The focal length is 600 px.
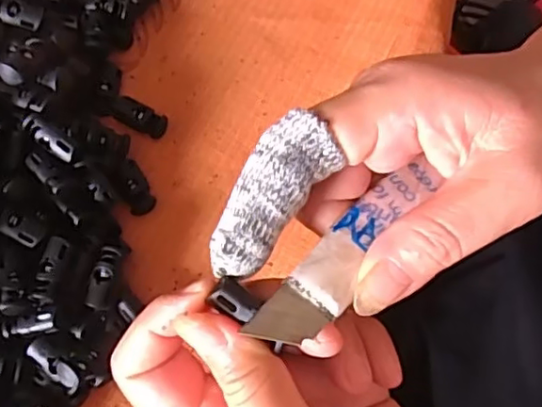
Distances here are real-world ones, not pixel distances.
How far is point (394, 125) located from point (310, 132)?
0.082ft

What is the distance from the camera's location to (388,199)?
203 millimetres

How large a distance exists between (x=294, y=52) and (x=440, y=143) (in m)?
0.16

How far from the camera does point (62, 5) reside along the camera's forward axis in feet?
1.01

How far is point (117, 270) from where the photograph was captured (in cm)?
26.2

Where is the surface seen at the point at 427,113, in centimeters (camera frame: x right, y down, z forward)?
(4.6, -2.6, 17.9)

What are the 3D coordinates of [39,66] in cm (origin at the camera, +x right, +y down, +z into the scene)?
(-10.9, -6.4, 28.0)

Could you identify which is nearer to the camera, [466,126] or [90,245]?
[466,126]

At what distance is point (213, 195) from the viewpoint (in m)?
0.30

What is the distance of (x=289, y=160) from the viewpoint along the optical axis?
17.8 centimetres

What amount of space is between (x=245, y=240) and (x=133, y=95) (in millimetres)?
166

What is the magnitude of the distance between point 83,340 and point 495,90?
18.8 cm

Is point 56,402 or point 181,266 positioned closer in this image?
point 56,402

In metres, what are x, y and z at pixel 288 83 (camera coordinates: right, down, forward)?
(0.009, -0.064, 0.322)

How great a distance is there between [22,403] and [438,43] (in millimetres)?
270

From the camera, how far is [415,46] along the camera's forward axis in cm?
32.6

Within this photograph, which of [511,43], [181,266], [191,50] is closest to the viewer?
[181,266]

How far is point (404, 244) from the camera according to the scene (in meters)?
0.18

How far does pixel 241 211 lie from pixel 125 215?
0.13m

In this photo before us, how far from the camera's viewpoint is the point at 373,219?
19.8 cm

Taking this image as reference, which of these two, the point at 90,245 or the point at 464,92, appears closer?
the point at 464,92

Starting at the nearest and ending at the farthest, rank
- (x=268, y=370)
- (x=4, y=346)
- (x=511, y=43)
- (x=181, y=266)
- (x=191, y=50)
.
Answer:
(x=268, y=370), (x=4, y=346), (x=181, y=266), (x=191, y=50), (x=511, y=43)

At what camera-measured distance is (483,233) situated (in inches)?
6.93
